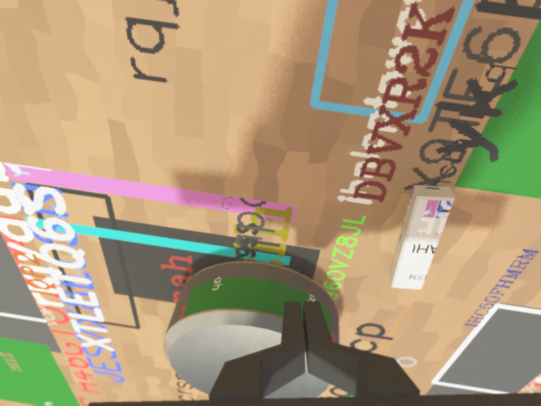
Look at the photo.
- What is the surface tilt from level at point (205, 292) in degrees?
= 90
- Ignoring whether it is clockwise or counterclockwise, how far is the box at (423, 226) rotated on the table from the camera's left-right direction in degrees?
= 89
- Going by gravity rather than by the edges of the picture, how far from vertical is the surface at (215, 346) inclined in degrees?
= 90
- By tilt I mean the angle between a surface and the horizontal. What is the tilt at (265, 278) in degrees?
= 90
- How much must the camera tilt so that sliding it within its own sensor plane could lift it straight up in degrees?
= 50
